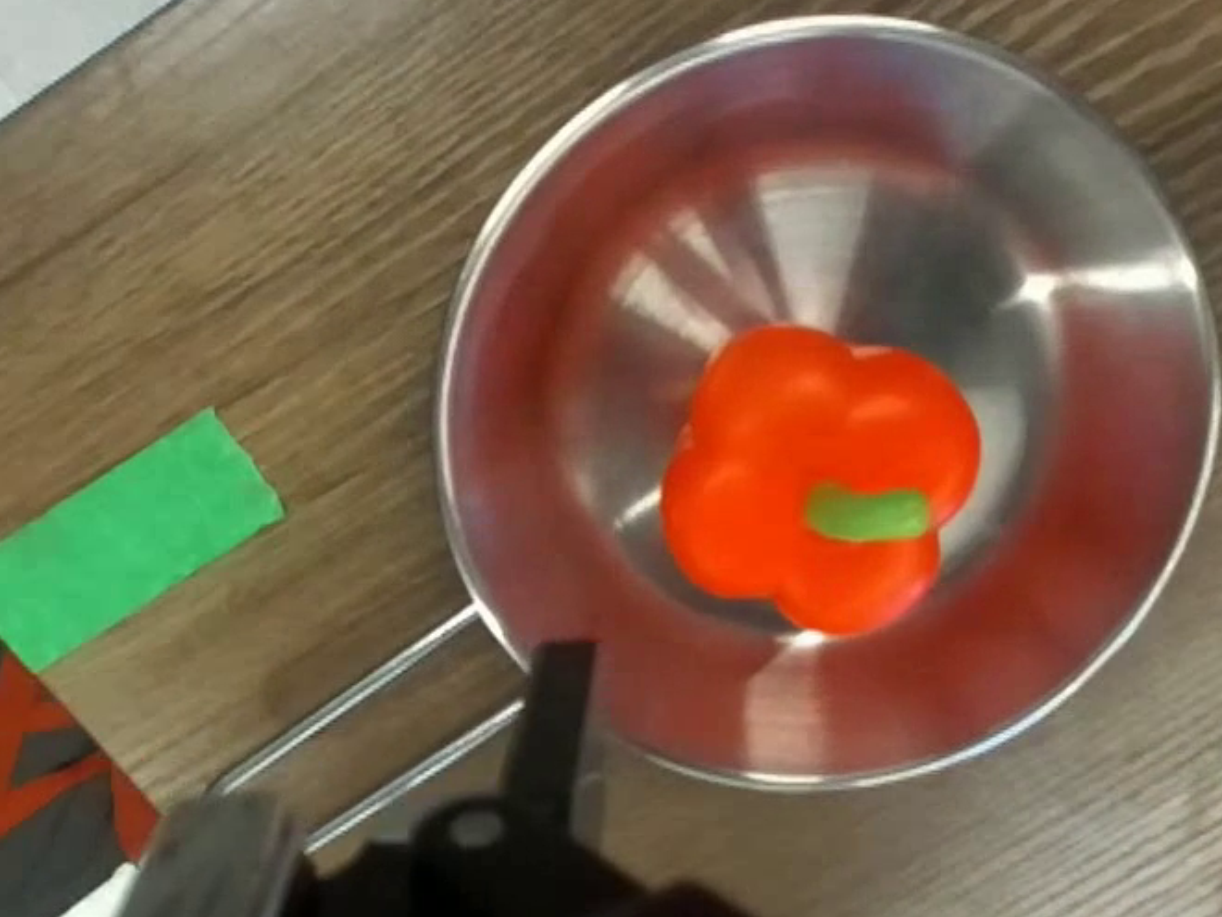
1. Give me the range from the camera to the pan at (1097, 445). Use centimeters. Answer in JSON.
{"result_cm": 26.4}
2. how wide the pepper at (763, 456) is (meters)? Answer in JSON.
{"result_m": 0.048}
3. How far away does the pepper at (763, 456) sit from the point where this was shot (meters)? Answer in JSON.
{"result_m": 0.230}
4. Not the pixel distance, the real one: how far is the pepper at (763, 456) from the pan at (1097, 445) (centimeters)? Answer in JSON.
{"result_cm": 7.3}
